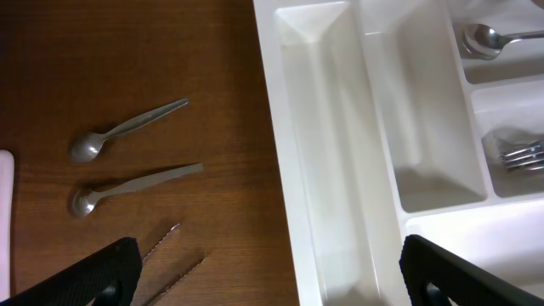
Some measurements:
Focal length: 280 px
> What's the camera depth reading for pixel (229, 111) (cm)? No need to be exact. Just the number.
29
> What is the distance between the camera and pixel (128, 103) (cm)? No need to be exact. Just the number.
29
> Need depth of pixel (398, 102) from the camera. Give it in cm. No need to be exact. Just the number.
29
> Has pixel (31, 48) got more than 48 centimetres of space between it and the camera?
No
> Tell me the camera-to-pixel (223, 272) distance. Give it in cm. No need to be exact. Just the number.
26
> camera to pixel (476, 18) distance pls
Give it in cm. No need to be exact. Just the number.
29
